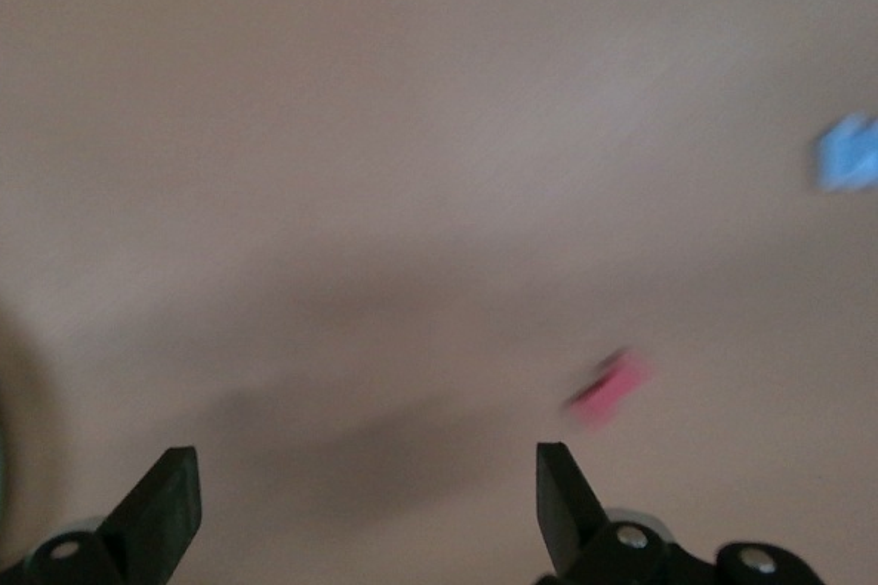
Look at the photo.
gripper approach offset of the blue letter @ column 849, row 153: 8.4 centimetres
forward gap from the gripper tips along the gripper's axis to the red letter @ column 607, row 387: 8.6 centimetres
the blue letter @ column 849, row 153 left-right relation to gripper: right
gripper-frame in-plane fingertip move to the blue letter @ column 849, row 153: right 19.7 centimetres, then up 8.9 centimetres
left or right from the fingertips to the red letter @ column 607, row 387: right
